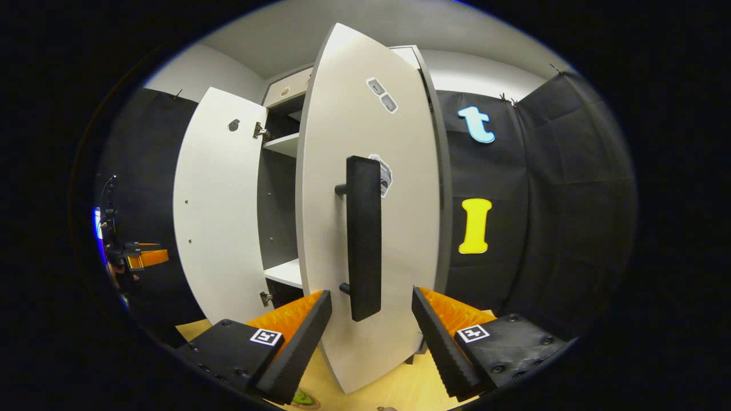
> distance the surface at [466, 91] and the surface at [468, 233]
Roughly 1098 millimeters in a straight line.
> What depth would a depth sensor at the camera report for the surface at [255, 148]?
Depth: 446 millimeters.
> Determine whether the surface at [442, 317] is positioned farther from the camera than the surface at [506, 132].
nope
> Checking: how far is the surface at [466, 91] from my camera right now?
Roughly 874 millimeters from the viewpoint.
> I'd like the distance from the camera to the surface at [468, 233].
I'd say 856 millimeters.
